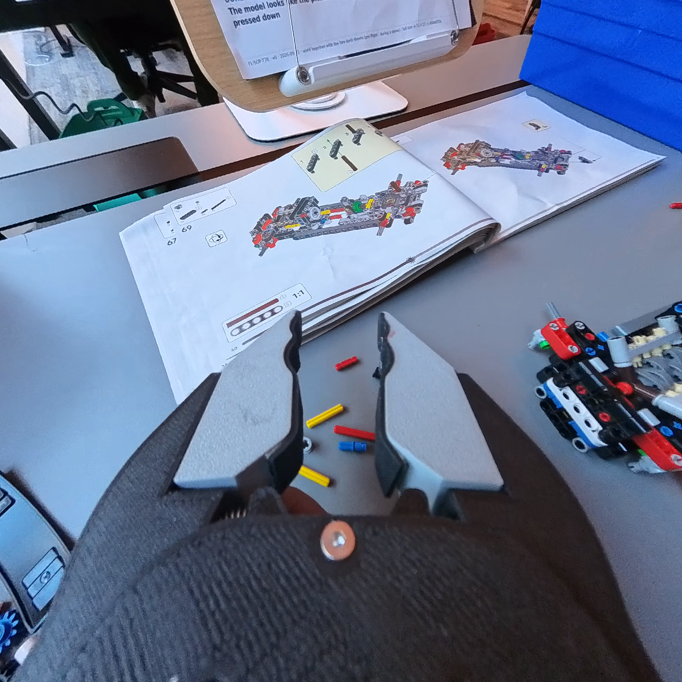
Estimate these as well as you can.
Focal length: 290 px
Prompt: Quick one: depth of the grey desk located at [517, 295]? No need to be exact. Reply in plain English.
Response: From the lens, the grey desk located at [517, 295] is about 9 inches away.

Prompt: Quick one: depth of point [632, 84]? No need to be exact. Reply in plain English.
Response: From the lens, point [632, 84] is about 13 inches away.

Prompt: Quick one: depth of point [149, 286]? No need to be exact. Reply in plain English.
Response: From the lens, point [149, 286] is about 9 inches away.

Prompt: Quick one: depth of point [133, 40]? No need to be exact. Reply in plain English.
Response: From the lens, point [133, 40] is about 55 inches away.

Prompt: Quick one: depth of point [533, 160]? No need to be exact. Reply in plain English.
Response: From the lens, point [533, 160] is about 12 inches away.

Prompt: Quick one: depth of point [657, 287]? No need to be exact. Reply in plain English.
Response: From the lens, point [657, 287] is about 9 inches away.

